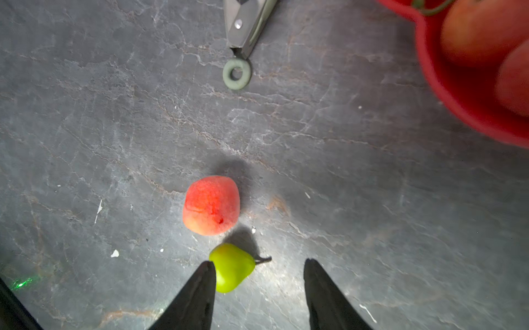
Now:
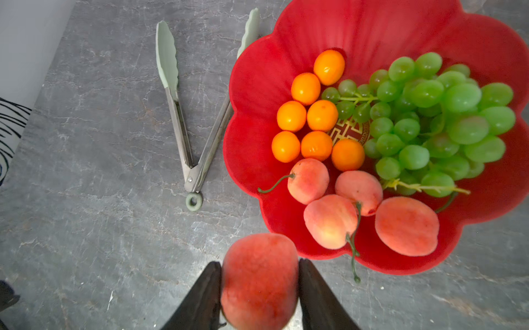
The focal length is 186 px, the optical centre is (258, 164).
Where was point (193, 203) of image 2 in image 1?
[235, 77]
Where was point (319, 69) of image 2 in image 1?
out of view
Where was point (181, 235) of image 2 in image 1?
[210, 128]
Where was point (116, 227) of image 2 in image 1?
[108, 110]
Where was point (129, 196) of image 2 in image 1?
[129, 64]
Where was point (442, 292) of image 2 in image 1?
out of view
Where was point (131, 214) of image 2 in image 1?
[131, 93]
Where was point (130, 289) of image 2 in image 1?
[127, 199]
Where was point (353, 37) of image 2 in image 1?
out of view
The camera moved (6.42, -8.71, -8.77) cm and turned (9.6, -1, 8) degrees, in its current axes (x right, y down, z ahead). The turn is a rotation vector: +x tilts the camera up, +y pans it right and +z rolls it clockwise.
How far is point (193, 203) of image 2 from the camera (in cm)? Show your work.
Same point in image 1: (235, 77)
Lens distortion: small, but non-square pixels can throw off triangulation
Depth ≈ 25.3 cm
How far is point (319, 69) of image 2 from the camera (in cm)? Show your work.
Same point in image 1: out of view, so can't triangulate
Depth ≈ 20.1 cm
